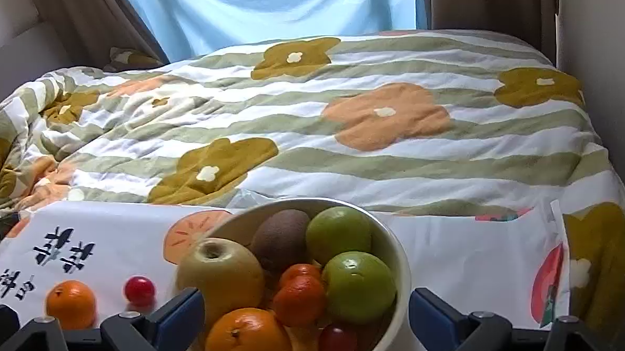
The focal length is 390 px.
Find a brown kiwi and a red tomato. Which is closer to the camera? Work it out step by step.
Brown kiwi: at (279, 246), depth ≈ 33.0 cm
Red tomato: at (338, 339), depth ≈ 26.2 cm
Depths: 26.2 < 33.0
Closer to the camera: red tomato
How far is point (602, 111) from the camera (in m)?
0.852
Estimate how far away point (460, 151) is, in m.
0.717
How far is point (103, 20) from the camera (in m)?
1.571
